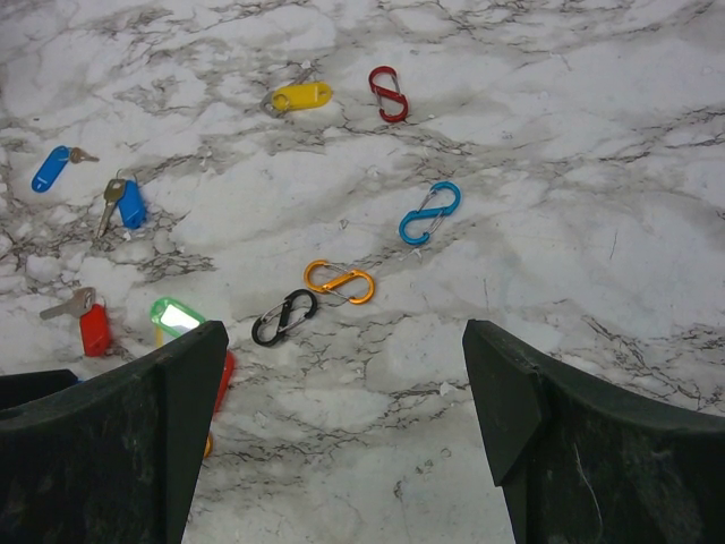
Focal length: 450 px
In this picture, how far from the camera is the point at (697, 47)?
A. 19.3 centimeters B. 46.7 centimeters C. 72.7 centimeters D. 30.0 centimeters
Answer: D
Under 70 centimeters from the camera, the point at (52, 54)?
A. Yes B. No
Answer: A
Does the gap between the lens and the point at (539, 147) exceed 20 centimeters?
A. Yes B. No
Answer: A
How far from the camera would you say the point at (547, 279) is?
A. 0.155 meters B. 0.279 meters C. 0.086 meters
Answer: B
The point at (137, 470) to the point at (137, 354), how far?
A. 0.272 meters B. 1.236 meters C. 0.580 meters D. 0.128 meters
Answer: A
